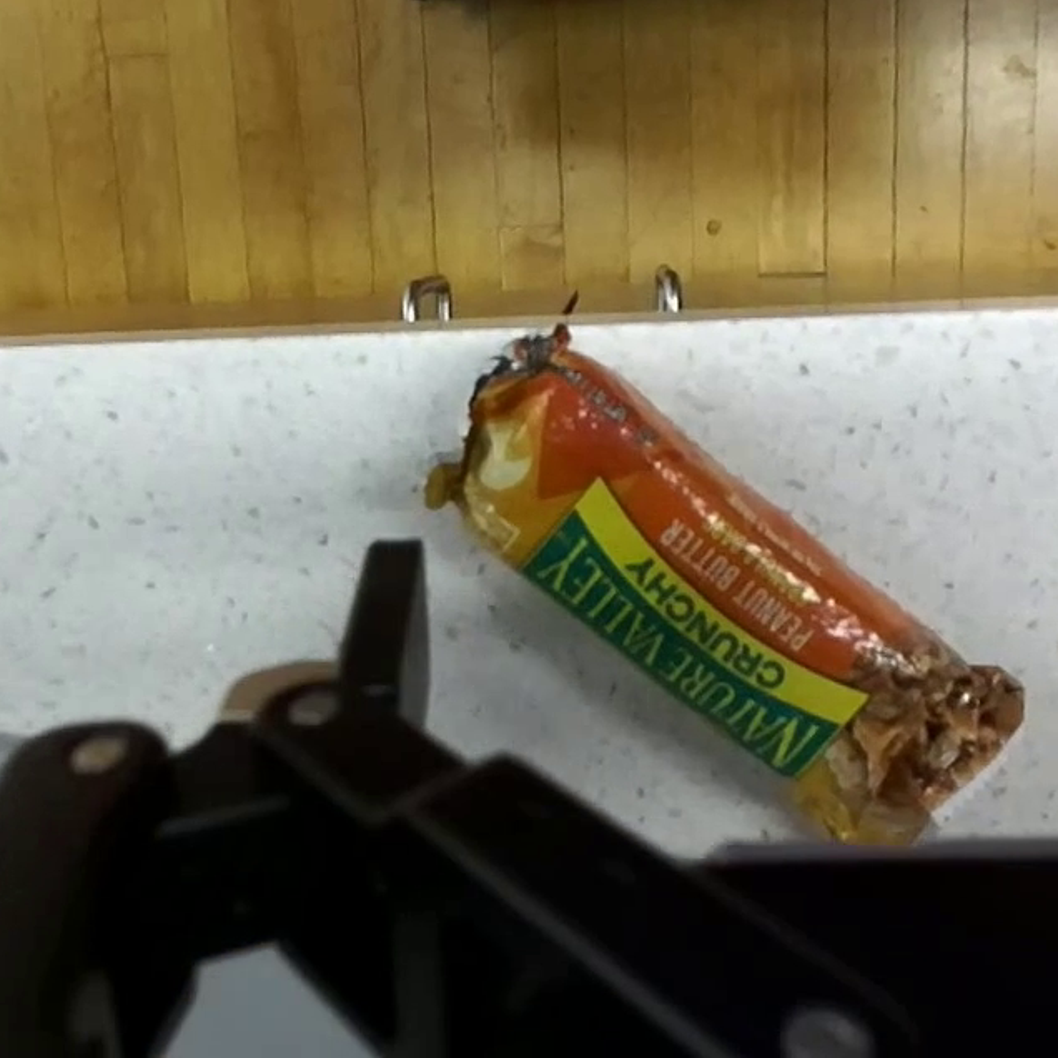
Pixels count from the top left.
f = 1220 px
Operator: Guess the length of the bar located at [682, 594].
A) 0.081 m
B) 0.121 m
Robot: B)
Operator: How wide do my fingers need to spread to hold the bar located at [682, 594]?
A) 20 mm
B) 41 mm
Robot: B)
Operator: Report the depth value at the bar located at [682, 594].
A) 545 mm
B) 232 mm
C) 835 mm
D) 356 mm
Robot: B)
